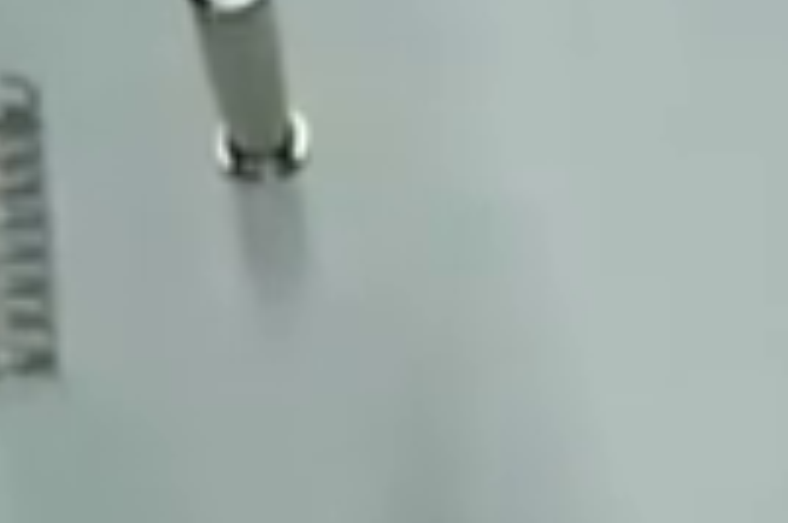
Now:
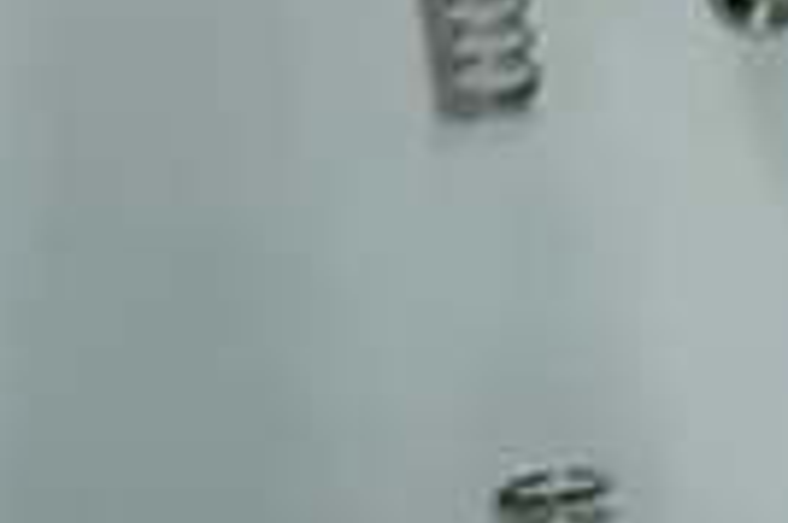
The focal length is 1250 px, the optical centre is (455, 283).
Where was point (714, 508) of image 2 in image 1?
[126, 112]
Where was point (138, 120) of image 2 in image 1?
out of view
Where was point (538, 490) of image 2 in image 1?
out of view
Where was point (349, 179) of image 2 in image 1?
out of view
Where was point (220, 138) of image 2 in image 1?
out of view
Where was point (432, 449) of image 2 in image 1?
out of view
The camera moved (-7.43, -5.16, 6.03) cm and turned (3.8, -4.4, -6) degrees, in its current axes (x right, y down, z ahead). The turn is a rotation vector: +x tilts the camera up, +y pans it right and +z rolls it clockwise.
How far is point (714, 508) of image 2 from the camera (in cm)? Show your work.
In image 1: (126, 112)
Lens distortion: too large to triangulate
Estimated depth ≈ 16.3 cm
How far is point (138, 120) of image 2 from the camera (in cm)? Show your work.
In image 1: out of view, so can't triangulate
Estimated depth ≈ 18.4 cm
